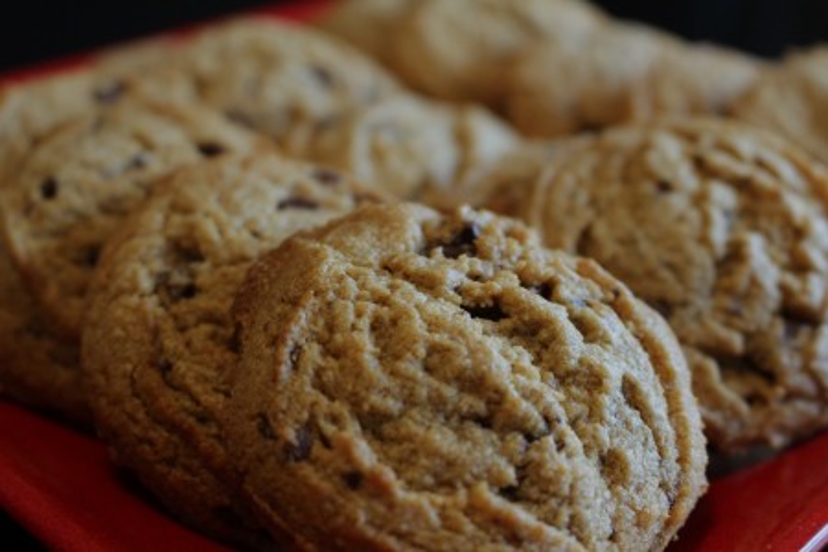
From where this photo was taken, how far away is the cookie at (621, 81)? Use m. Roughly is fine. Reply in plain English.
The distance between the lens and the cookie at (621, 81) is 0.43m.
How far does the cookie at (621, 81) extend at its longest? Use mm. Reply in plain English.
The longest side of the cookie at (621, 81) is approximately 68mm.
